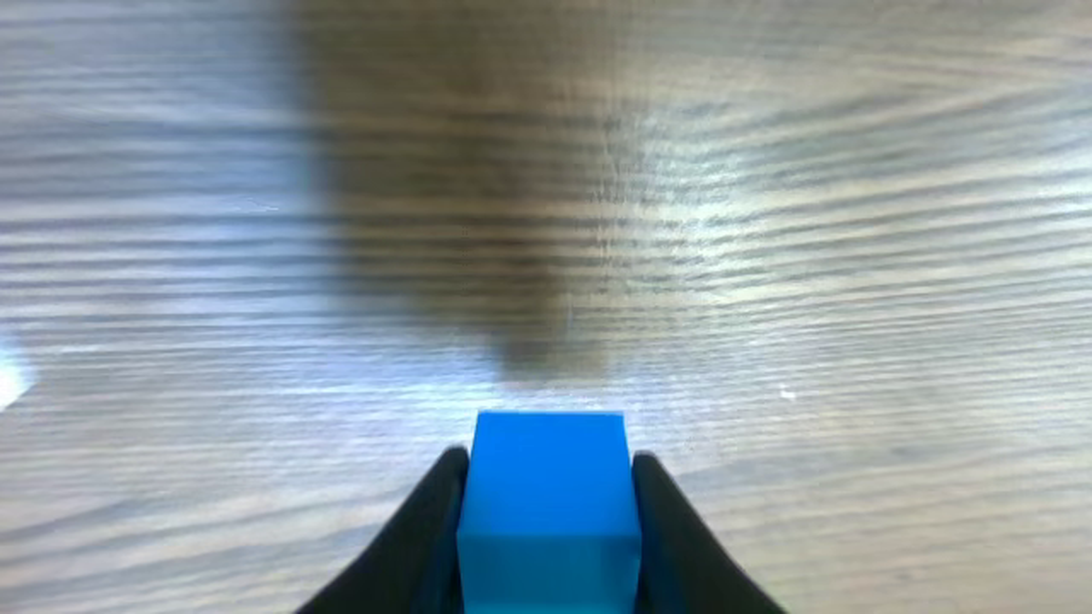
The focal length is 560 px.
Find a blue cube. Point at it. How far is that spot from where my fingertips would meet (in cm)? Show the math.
Where the fingertips would meet: at (544, 484), depth ≈ 9.9 cm
Blue cube: at (548, 522), depth ≈ 7.4 cm
Forward = object depth − fingertip depth = 7.4 − 9.9 = -2.5 cm
Right of the fingertips ≈ 0.0 cm
Down from the fingertips ≈ -0.2 cm
Total distance = √(forward² + right² + down²) = √((-2.5)² + 0.0² + (-0.2)²) = 2.5 cm
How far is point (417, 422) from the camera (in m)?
0.140
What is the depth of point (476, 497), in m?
0.078
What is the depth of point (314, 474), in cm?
14.7
